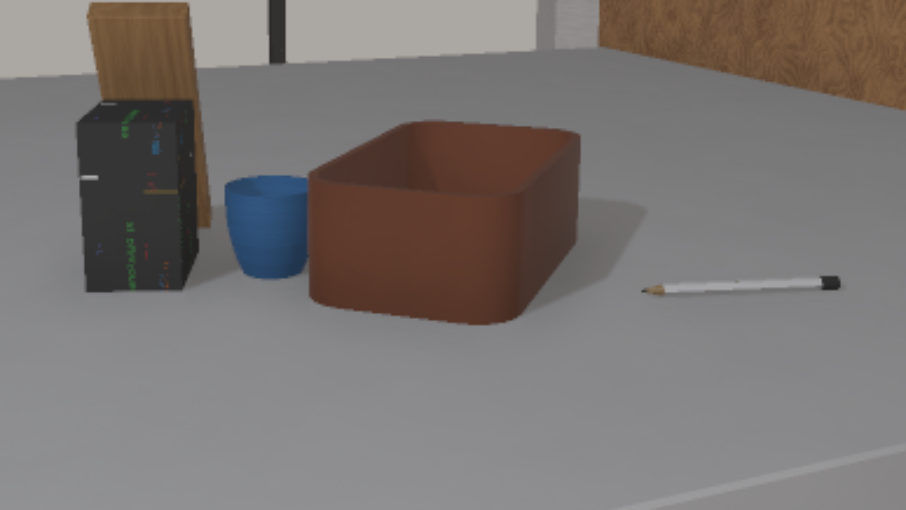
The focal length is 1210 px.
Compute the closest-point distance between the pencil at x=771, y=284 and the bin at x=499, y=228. ~5.1 centimeters
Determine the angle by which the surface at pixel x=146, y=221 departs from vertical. ~0°
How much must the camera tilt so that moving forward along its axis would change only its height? ~73°
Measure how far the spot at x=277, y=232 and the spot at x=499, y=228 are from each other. ~12.6 centimeters
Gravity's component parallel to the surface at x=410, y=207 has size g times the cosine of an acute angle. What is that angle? ~0°
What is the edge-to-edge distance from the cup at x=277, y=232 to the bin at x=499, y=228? ~0.8 centimeters
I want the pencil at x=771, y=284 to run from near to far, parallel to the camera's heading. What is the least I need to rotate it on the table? ~79°
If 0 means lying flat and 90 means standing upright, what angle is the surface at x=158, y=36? ~61°
